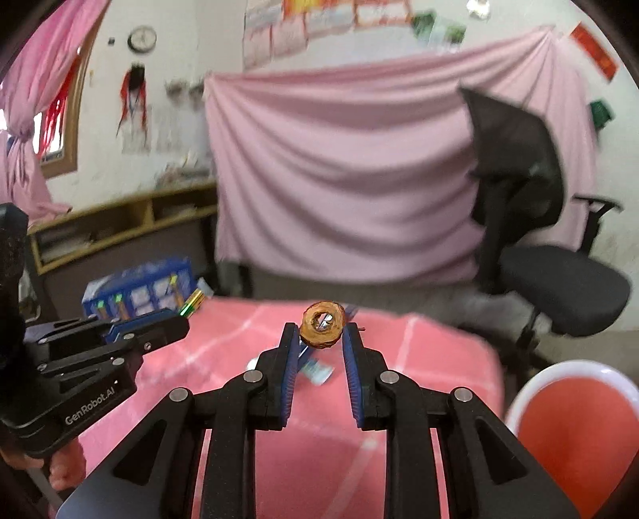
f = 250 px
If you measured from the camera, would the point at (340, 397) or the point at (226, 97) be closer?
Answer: the point at (340, 397)
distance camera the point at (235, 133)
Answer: 104.3 cm
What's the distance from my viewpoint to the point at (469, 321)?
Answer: 97.4 cm
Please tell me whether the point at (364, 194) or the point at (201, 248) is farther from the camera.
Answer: the point at (201, 248)
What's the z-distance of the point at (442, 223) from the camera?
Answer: 85.7 cm
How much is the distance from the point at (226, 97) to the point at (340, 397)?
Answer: 137.8 cm
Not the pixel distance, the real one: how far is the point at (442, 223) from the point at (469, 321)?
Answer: 49.8 cm
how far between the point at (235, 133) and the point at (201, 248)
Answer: 77.1 cm
